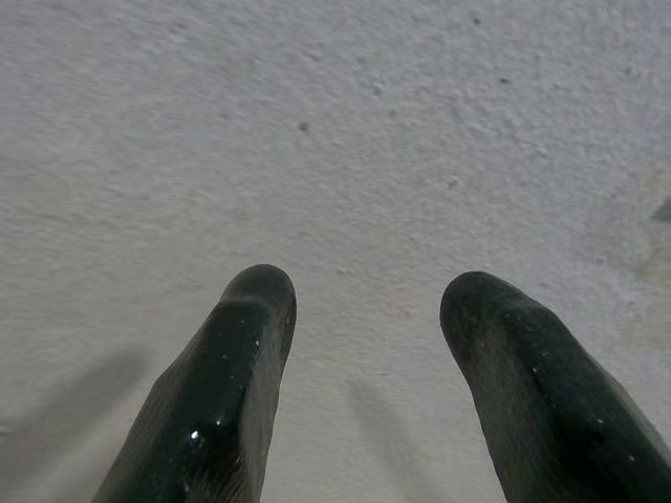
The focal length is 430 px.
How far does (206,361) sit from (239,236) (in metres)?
0.065

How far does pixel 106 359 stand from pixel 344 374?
8.7 cm

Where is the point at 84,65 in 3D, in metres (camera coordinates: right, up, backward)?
(-0.056, 0.041, -0.093)

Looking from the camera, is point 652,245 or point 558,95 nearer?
point 558,95

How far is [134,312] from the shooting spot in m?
0.139

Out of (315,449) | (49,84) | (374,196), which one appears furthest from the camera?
(315,449)

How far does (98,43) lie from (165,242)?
0.175ft

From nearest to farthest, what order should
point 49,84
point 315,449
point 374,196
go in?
point 49,84
point 374,196
point 315,449

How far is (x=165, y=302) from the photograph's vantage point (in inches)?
5.41

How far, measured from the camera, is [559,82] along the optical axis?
4.08 inches

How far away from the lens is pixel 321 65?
97 mm

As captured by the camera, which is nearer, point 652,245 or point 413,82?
point 413,82

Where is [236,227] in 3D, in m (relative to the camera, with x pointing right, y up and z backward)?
(-0.029, 0.006, -0.122)

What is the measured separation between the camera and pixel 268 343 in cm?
7.4

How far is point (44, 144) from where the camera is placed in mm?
103

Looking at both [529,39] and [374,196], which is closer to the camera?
[529,39]

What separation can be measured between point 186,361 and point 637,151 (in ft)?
0.412

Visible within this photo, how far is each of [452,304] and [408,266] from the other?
0.030m

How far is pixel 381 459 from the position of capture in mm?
210

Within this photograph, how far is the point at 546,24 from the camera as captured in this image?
0.314 ft

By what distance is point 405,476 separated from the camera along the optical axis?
221 mm

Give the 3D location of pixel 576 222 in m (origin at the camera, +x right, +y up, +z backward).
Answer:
(0.072, 0.008, -0.130)
